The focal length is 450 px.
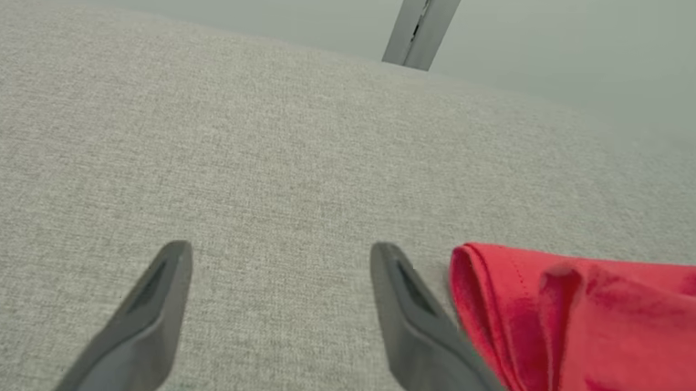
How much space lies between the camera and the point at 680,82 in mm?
772

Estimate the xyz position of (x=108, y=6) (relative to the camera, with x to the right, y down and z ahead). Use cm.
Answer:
(-18.3, -14.8, 32.5)

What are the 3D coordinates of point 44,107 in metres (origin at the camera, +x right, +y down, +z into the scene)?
(-0.152, -0.046, 0.204)

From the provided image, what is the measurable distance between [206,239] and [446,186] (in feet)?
0.443

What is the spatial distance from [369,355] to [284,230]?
64 mm

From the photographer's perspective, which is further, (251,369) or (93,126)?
(93,126)

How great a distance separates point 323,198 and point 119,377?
0.153 metres

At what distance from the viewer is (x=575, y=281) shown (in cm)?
16.7

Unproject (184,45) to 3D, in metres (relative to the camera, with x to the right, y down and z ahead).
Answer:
(-0.112, -0.106, 0.302)

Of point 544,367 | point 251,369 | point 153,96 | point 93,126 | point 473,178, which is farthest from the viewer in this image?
point 473,178

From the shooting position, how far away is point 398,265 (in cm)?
9.8

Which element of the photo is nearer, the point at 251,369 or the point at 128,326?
the point at 128,326

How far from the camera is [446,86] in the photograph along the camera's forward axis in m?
0.371

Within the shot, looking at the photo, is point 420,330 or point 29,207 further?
point 29,207

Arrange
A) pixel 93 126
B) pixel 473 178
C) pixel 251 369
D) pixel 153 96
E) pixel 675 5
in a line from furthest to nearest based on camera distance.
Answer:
pixel 675 5, pixel 473 178, pixel 153 96, pixel 93 126, pixel 251 369

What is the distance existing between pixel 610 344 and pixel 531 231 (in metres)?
0.080

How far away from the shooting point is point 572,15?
692mm

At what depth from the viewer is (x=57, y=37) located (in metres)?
0.265

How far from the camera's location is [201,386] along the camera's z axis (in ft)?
0.426

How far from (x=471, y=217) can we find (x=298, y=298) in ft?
0.356

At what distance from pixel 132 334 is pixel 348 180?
16.6cm

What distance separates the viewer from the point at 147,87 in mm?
245

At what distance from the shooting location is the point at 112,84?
0.236 metres
